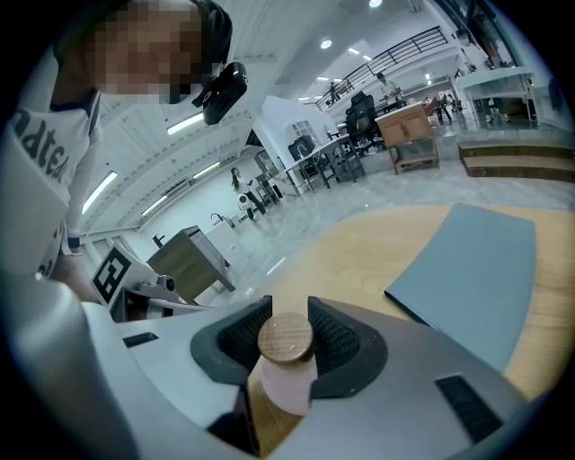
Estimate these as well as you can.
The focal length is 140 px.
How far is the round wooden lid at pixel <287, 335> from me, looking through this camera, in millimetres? 74
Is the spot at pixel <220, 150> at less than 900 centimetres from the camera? yes
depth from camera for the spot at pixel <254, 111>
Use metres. 2.942
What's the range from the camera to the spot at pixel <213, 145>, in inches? 143.5
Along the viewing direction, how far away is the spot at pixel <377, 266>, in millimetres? 181
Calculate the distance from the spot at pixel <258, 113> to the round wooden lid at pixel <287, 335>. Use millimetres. 4467
